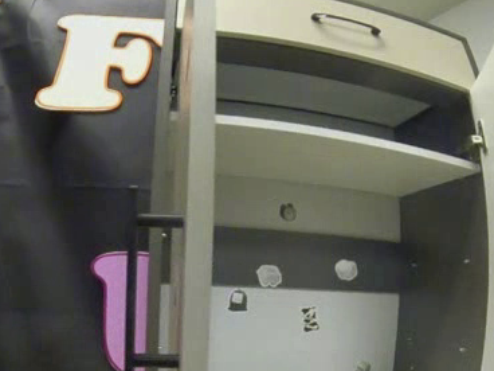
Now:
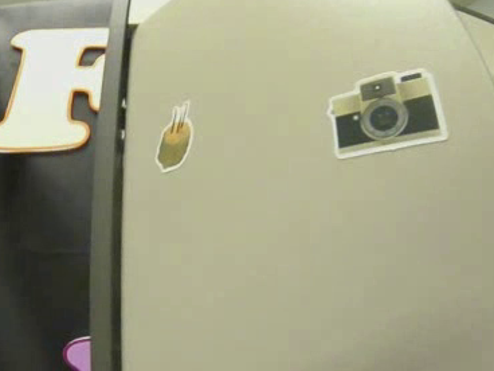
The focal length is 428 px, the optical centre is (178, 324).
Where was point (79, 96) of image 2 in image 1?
[114, 70]
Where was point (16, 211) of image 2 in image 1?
[58, 155]
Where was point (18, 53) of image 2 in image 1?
[63, 32]
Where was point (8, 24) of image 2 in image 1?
[53, 8]
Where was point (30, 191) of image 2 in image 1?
[71, 140]
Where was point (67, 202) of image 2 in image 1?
[103, 149]
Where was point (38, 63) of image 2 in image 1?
[80, 42]
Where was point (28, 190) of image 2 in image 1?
[70, 139]
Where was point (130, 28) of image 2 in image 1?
[181, 21]
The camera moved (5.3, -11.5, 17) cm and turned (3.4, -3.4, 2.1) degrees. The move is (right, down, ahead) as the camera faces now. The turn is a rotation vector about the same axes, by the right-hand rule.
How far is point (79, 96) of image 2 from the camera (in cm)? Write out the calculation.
Match in image 1: (114, 70)
Lens distortion: too large to triangulate
Depth ≈ 59.1 cm
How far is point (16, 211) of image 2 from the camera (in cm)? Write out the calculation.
Match in image 1: (58, 155)
Lens distortion: too large to triangulate
Depth ≈ 61.0 cm
